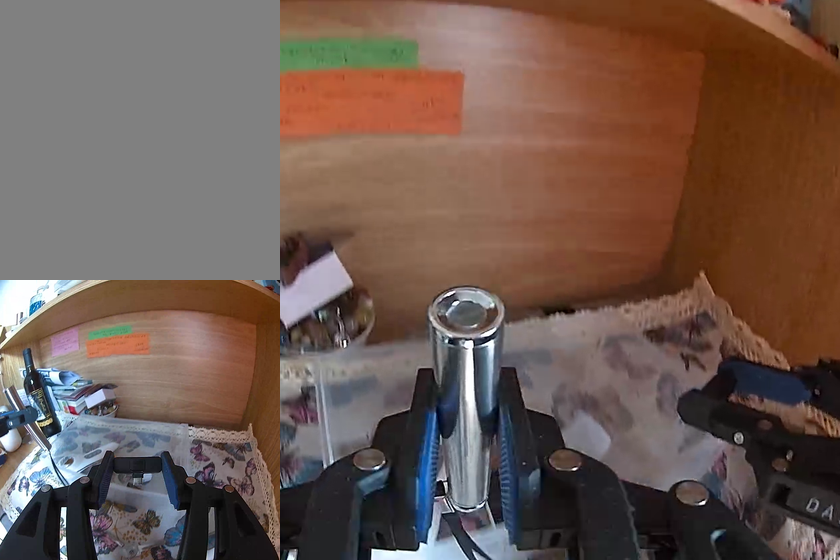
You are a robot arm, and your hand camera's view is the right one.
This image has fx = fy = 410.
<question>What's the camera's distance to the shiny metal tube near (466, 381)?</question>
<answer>Somewhere near 0.093 m.</answer>
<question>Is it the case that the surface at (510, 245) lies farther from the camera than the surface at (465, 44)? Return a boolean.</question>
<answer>true</answer>
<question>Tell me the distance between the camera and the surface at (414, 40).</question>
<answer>The camera is 0.301 m from the surface at (414, 40).</answer>
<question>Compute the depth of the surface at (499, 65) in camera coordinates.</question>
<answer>Somewhere near 0.351 m.</answer>
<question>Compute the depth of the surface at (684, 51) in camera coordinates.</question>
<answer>The camera is 0.441 m from the surface at (684, 51).</answer>
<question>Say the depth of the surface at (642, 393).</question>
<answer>It's 0.385 m away.</answer>
